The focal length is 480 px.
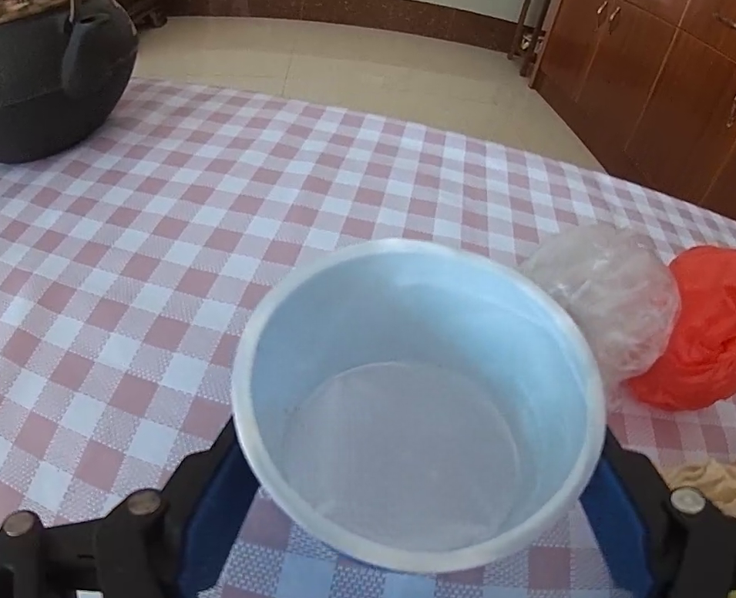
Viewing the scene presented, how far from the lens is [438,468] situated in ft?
0.397

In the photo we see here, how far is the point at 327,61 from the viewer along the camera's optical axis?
1.711m

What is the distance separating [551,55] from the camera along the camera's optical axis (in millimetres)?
1698

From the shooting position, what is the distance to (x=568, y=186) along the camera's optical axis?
29.3 cm

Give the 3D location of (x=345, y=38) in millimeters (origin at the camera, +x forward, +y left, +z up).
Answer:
(1975, 127, 1220)

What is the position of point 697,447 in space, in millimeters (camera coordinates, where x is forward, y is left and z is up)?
(157, -138, -65)

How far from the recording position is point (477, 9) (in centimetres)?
207.4

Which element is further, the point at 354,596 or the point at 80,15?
the point at 80,15

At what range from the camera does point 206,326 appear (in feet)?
0.574

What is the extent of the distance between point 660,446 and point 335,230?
176 mm

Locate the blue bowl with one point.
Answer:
(418, 414)

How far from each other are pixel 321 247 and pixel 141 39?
216.9 cm

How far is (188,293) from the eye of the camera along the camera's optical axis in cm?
18.5

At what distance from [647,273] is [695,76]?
1.280 meters

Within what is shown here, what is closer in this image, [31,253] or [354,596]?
[354,596]

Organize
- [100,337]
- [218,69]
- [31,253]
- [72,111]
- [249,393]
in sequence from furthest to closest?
[218,69], [72,111], [31,253], [100,337], [249,393]

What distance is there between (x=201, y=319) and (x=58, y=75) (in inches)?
6.46

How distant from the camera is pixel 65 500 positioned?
0.385ft
